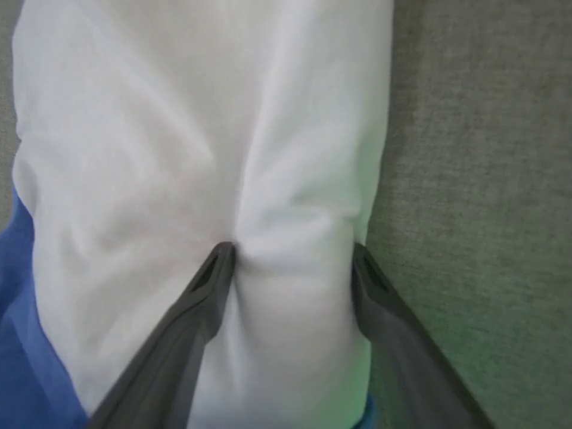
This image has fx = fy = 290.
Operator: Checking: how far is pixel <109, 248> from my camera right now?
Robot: About 122 mm
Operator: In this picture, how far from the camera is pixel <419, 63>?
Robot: About 84 mm
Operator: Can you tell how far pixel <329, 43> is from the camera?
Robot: About 79 mm
